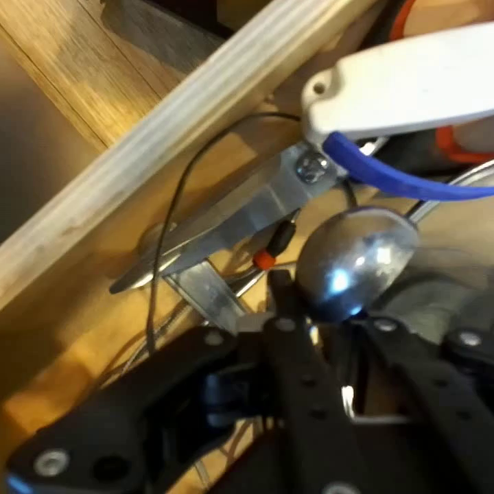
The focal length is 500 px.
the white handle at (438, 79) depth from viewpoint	17.1 centimetres.
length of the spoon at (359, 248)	3.4 centimetres.
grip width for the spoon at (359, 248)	2.5 centimetres.
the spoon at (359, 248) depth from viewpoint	13.3 centimetres.
